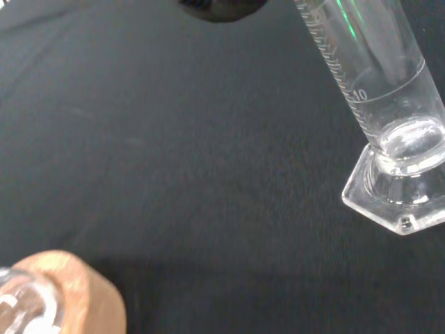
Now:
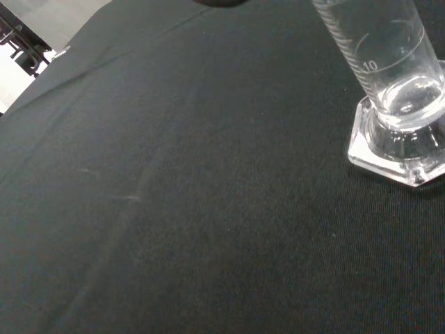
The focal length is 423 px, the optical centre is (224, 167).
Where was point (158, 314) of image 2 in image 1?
[170, 239]
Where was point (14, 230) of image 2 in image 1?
[5, 162]
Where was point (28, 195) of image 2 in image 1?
[14, 130]
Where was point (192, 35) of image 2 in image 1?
out of view
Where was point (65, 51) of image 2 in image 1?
out of view
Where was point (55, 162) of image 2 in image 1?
[42, 101]
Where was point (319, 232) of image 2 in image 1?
[311, 182]
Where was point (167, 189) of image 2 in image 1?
[169, 137]
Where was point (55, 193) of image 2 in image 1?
[47, 131]
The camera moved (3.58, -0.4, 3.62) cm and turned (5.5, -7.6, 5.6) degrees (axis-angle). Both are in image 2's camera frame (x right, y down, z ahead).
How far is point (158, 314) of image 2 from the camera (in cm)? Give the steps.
Match in image 1: (170, 239)
Lens distortion: small
With the camera's turn undone = (170, 239) rotated by (-5.5, 7.6, -5.6) degrees = (235, 283)
Disparity in x = 235 - 158 = 77 px
Pixels from centre = 235 - 224 = 11 px
Depth = (focal length × move right - pixels from centre × move ahead) / disparity = (423 × 3.58 - 11 × 3.62) / 77 = (1514.34 - 39.82) / 77 = 1474.52 / 77 = 19.1 cm
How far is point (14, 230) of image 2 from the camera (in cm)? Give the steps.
Match in image 1: (5, 162)
Lens distortion: small
With the camera's turn undone = (5, 162) rotated by (-5.5, 7.6, -5.6) degrees = (73, 220)
Disparity in x = 73 - 14 = 59 px
Pixels from centre = 73 - 224 = -151 px
Depth = (focal length × move right - pixels from centre × move ahead) / disparity = (423 × 3.58 - (-151) × 3.62) / 59 = (1514.34 - (-546.62)) / 59 = 2060.96 / 59 = 34.9 cm
